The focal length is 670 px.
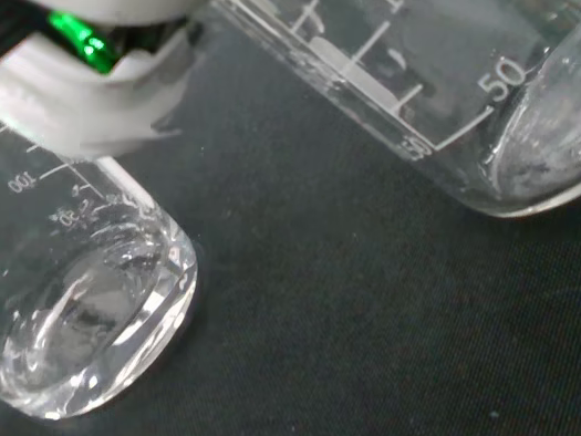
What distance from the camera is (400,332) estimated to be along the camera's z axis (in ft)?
0.437

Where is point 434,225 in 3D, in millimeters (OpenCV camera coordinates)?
(32, 2, 150)

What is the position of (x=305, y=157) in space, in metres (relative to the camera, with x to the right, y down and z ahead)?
(0.005, -0.018, 0.200)

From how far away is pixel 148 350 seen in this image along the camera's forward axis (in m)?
0.169

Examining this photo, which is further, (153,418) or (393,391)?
(153,418)

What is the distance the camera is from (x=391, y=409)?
0.121m

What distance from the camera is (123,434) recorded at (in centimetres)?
15.6

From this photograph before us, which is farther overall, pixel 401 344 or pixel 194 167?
pixel 194 167

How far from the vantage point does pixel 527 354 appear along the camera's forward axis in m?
0.115

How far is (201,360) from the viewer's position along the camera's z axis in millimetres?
160

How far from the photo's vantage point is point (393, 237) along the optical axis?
154 millimetres

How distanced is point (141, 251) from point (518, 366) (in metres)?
0.103

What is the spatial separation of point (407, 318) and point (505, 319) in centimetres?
2.0

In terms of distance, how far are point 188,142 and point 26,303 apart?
0.328ft

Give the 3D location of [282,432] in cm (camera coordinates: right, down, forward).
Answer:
(-0.1, 4.2, 13.1)

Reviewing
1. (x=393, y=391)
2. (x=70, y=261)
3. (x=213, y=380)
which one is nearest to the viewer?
(x=393, y=391)

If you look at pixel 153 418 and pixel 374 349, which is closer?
pixel 374 349

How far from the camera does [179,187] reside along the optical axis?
231 millimetres

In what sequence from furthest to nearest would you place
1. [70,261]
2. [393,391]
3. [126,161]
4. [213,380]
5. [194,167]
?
[126,161], [194,167], [70,261], [213,380], [393,391]

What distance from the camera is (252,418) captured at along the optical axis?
13.8cm

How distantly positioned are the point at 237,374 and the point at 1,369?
0.062 meters

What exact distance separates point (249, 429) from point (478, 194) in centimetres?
6.5

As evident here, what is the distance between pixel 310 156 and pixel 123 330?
73 mm
